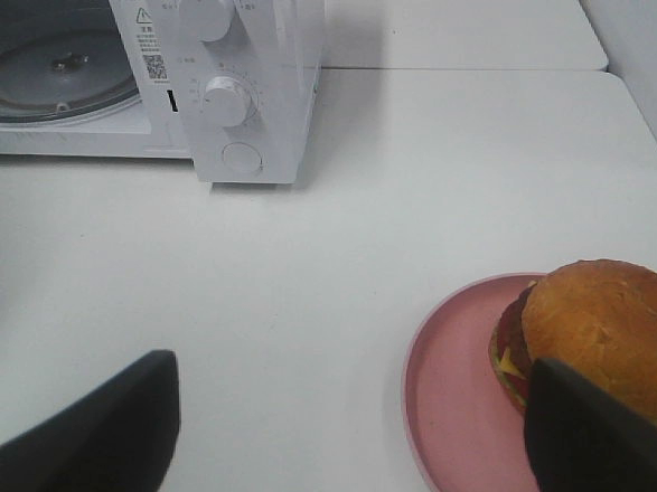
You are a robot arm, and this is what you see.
Do we move right or left to line up with the pink plate at (448,415)? -> Right
What's the lateral misalignment of the burger at (610,337) relative to the jaws? Give it in millimeters. A rough figure will do. Write numbers in words. -> One hundred thirty-five millimetres right
What's the approach-axis offset to the pink plate at (448,415) from the fingertips? Give it in millimeters. A rough figure will do. Write numbers in words. -> One hundred ninety-four millimetres
Relative to the claw's center line in the wrist camera, how far up or down is the pink plate at (448,415)? Give it in millimeters. A rough figure will do. Write numbers in words. -> One hundred fifty-six millimetres down
find the forward offset of the burger at (610,337) from the fingertips along the gripper's pointing direction
Give it in millimeters. A rough figure will do. Write numbers in words. -> One hundred fifty-five millimetres
